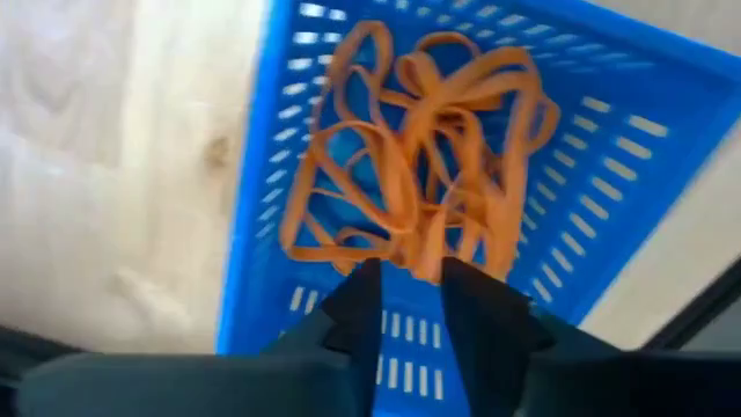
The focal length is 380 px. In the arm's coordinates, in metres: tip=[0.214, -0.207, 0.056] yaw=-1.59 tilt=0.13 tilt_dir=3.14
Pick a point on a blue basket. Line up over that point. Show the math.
Blue basket: pixel (269, 174)
Going straight down, the gripper lands at: (401, 225)
Gap right in the image ≈ -0.040 m
Gap up in the image ≈ 0.027 m
Image right, in the arm's axes = (cos(yaw), sin(yaw)) = (cos(-1.59), sin(-1.59)) = (-0.019, -1.000)
Image up, in the arm's axes = (-sin(yaw), cos(yaw)) = (1.000, -0.019)
Move = gap right × image right + gap up × image up = -0.040 × (-0.019, -1.000) + 0.027 × (1.000, -0.019) = (0.028, 0.039) m
New position = tip + move = (0.214, -0.207) + (0.028, 0.039) = (0.242, -0.168) m
Distance to move = √(0.028² + 0.039²) = 0.048 m
Lined up already (within 0.02 m)? 0.048 ≥ 0.02, so no
